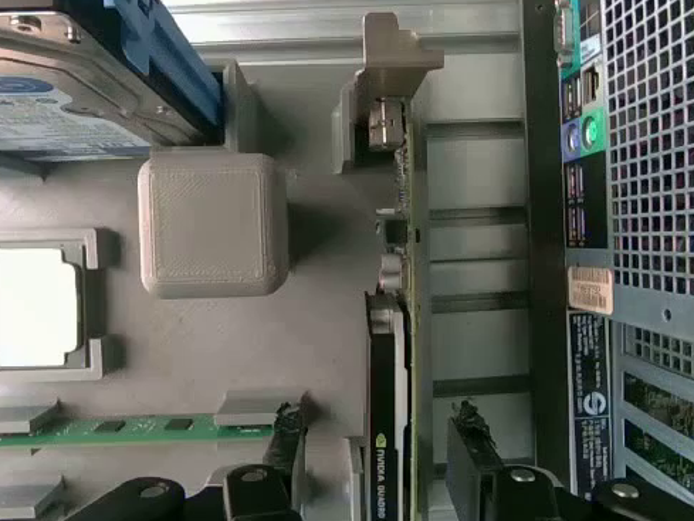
Operator: How far back is the surface at <312, 274> relative to the surface at <260, 263>, as seen by the camera, in mm? A rough figure will do.
Robot: 140
Operator: I'd like the distance from the camera to the surface at <246, 117>. In mm, please. A rough figure will do.
Robot: 227
Operator: Looking at this photo, what's the depth of the surface at <324, 286>, in mm? A rough figure will do.
Robot: 253
Operator: please estimate depth for the surface at <118, 433>
In mm, please. A rough figure will do.
Robot: 231
Operator: need distance the surface at <521, 219> to the surface at <246, 117>
In mm, please. A rough figure will do.
Robot: 131
Operator: Quick one: depth of the surface at <107, 232>, in mm? A rough figure will do.
Robot: 248
